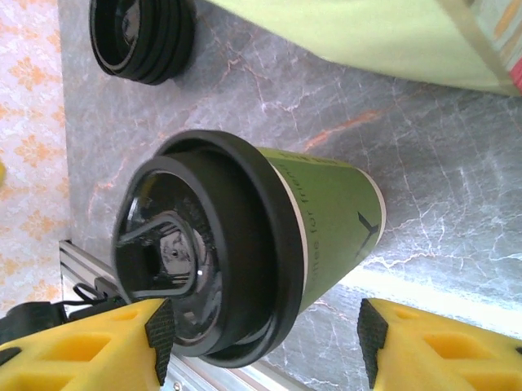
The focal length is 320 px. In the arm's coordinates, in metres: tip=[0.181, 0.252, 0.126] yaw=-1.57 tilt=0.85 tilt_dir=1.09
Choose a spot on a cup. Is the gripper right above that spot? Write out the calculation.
Cup: pixel (270, 245)
Spot straight below the gripper: (267, 311)
Offset right in the picture ≈ -0.003 m
Offset up in the picture ≈ 0.019 m
Picture right, in the arm's axes = (cos(yaw), sin(yaw)) = (cos(-1.57), sin(-1.57)) = (0.001, -1.000)
Picture up, in the arm's axes = (-sin(yaw), cos(yaw)) = (1.000, 0.001)
Move = offset right × picture right + offset up × picture up = -0.003 × (0.001, -1.000) + 0.019 × (1.000, 0.001) = (0.019, 0.003) m
Target = tip + move = (0.181, 0.252) + (0.019, 0.003) = (0.200, 0.255) m
Length of the move = √(0.019² + 0.003²) = 0.019 m
Lined up (within 0.02 m)? 0.019 < 0.02, so yes
